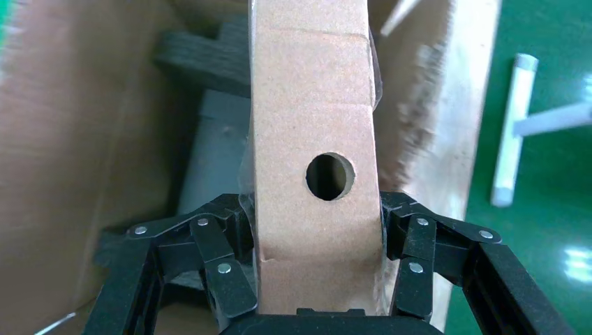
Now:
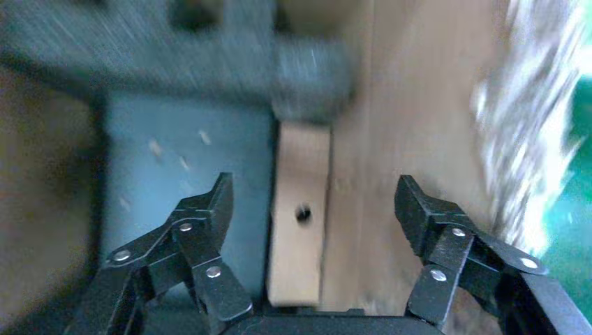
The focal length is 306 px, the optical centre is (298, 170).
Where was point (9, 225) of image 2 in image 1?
[124, 147]
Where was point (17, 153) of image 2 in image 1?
[135, 103]
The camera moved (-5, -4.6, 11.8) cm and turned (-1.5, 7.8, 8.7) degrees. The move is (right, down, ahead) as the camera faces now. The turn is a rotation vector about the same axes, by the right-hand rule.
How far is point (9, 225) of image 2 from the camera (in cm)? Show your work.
Same point in image 1: (124, 147)
Lens distortion: small
Corrected for the turn = (124, 147) rotated by (1.5, -7.8, -8.7) degrees = (61, 169)
Disparity in y = 169 - 225 = -56 px
Pixels from centre = 169 - 170 = -1 px
Depth = (focal length · move down - pixels from centre · move ahead) / disparity = (306 · (-4.6) - (-1) · 11.8) / (-56) = (-1407.6 - (-11.8)) / (-56) = -1395.8 / (-56) = 24.9 cm
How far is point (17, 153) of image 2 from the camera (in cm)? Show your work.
Same point in image 1: (135, 103)
Lens distortion: small
Corrected for the turn = (135, 103) rotated by (1.5, -7.8, -8.7) degrees = (66, 119)
Disparity in x = 66 - 17 = 49 px
Pixels from centre = 66 - 298 = -232 px
Depth = (focal length · move right - pixels from centre · move ahead) / disparity = (306 · (-5) - (-232) · 11.8) / 49 = (-1530 - (-2737.6)) / 49 = 1207.6 / 49 = 24.6 cm
